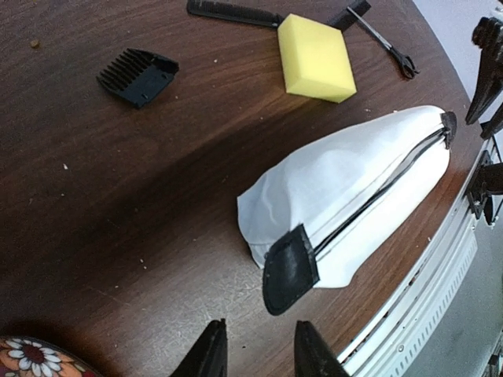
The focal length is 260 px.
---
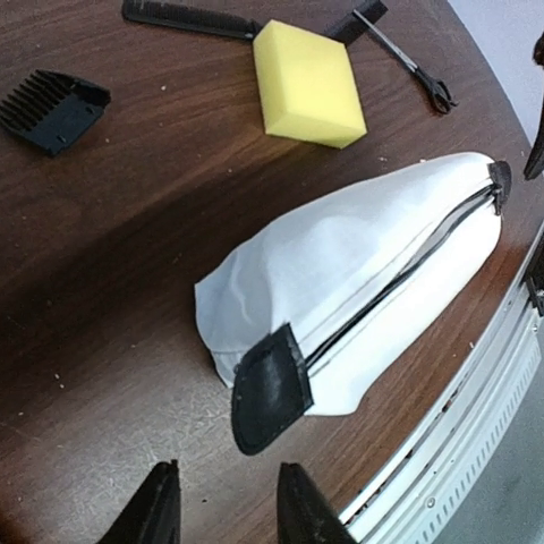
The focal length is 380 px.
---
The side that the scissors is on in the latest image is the right.
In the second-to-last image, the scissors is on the right.
